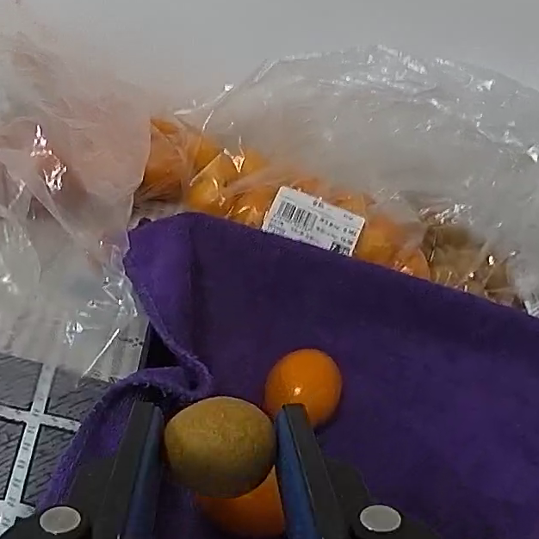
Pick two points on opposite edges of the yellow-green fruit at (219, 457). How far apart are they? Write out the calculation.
Actual size ≈ 2.2 cm
Edge pixels: (219, 397), (219, 497)
Size in the image = 497 - 397 = 100 px
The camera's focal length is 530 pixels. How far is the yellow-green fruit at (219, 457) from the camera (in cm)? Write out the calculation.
Depth = focal length * actual size / size in the image = 530 * 2.2 / 100 = 11.7 cm
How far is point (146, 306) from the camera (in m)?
0.203
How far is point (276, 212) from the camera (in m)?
0.318
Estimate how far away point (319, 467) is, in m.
0.092
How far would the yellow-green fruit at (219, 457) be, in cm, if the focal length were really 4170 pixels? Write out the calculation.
Depth = focal length * actual size / size in the image = 4170 * 2.2 / 100 = 91.7 cm
